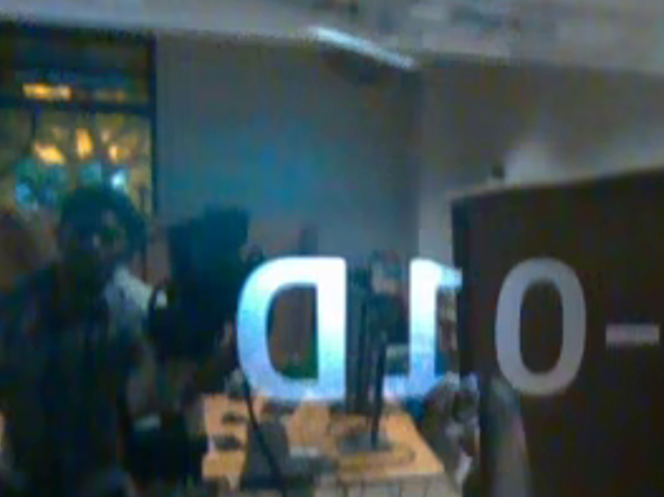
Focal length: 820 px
| the surface at (576,54) depth (from camera) (cm) | 50.3 |
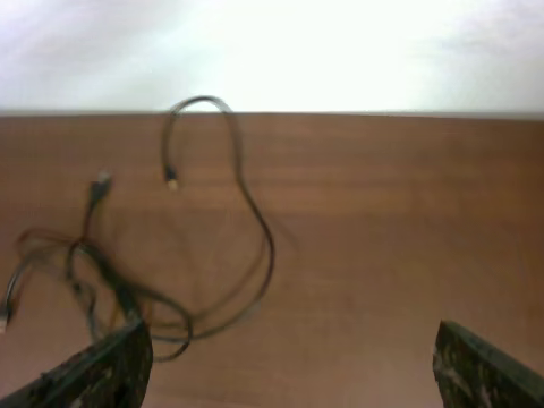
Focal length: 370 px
| the surface at (526,198) depth (from camera) (cm) | 45.7 |
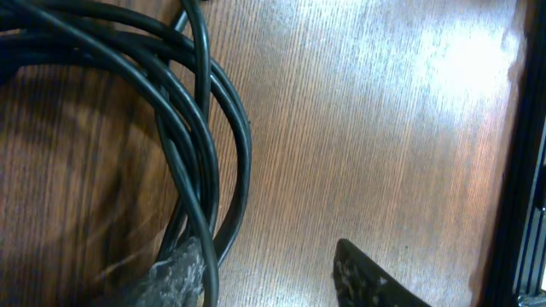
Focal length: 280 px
| the surface at (255,244) depth (from camera) (cm) | 16.1 |
